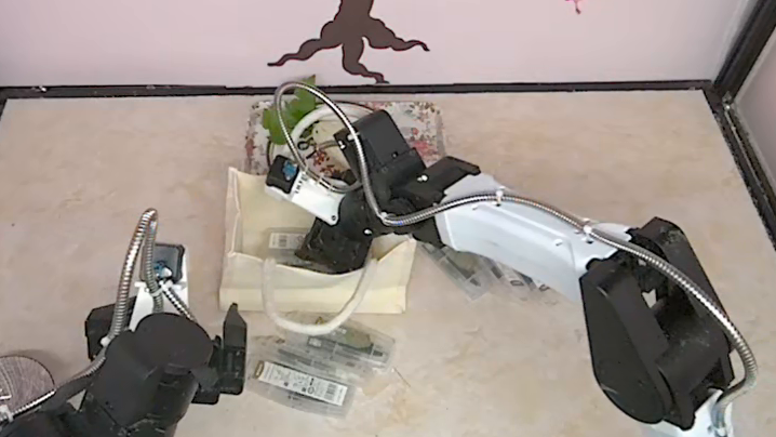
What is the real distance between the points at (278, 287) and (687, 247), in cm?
54.6
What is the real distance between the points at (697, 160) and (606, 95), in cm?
16.8
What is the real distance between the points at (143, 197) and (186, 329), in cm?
56.1
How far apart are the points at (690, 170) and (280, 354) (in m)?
0.66
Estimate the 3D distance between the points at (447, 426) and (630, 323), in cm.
40.1
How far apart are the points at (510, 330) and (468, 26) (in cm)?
47.7
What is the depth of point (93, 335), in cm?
67.8
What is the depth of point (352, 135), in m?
0.78
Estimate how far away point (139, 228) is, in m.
0.52
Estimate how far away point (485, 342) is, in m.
0.96
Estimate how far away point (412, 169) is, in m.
0.79
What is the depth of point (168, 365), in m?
0.53
